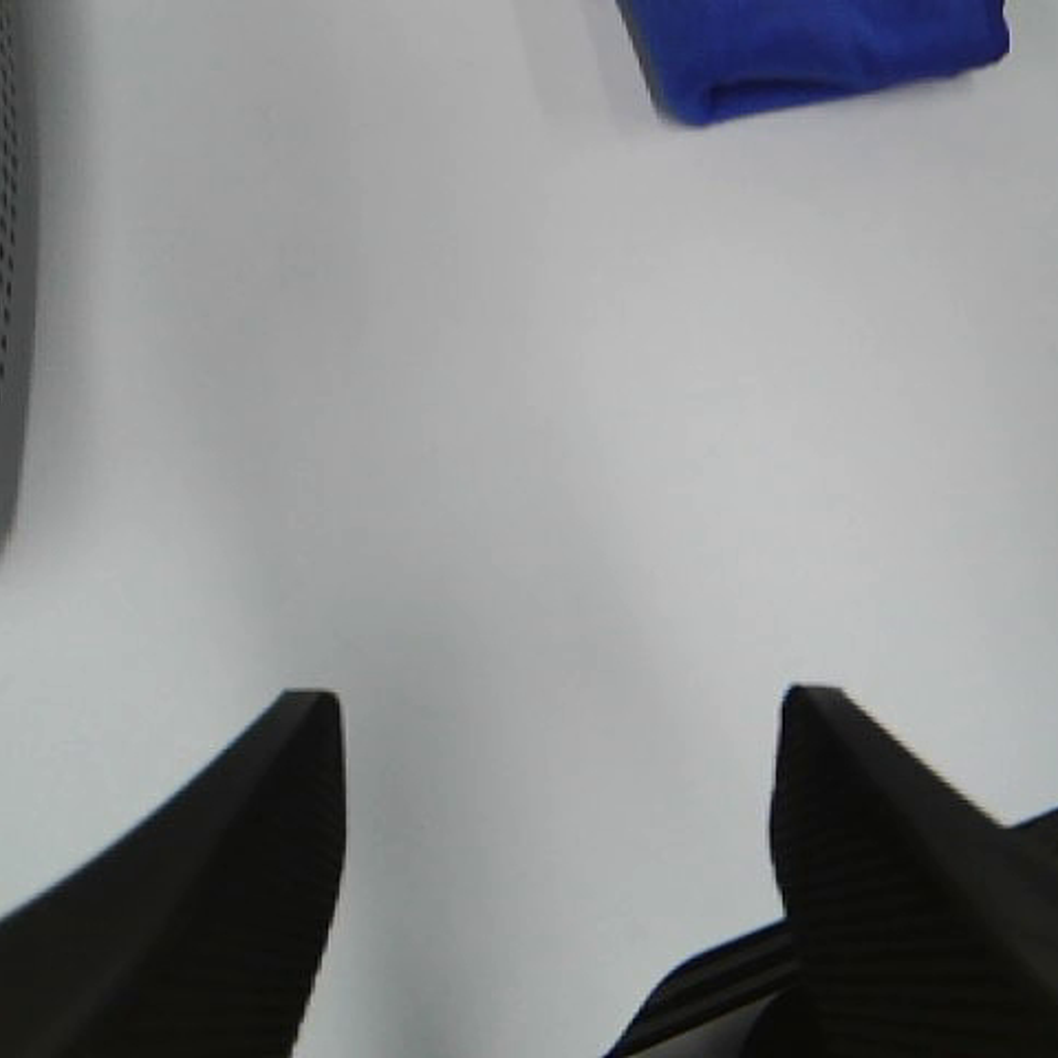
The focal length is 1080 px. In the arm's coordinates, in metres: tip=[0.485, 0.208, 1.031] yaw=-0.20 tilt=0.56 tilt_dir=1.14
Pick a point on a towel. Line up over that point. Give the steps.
Towel: at (721, 60)
Going straight down, the gripper lands at: (427, 706)
Gap right in the picture ≈ 0.111 m
Gap up in the picture ≈ 0.263 m
Picture right, in the arm's axes = (cos(yaw), sin(yaw)) = (cos(-0.20), sin(-0.20)) = (0.980, -0.199)
Picture up, in the arm's axes = (-sin(yaw), cos(yaw)) = (0.199, 0.980)
Move = gap right · picture right + gap up · picture up = 0.111 · (0.980, -0.199) + 0.263 · (0.199, 0.980) = (0.161, 0.236) m
Target = tip + move = (0.485, 0.208) + (0.161, 0.236) = (0.646, 0.444) m
Length of the move = √(0.161² + 0.236²) = 0.286 m
Lined up before moving (within 0.02 m)? 0.286 ≥ 0.02, so no
